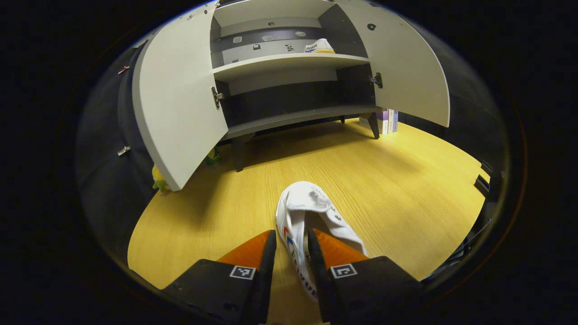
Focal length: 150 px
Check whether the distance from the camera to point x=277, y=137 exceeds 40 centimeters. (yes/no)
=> yes
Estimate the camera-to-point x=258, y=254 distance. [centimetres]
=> 9 centimeters
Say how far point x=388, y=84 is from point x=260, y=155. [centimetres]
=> 46 centimeters
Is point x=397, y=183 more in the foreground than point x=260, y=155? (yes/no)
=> yes
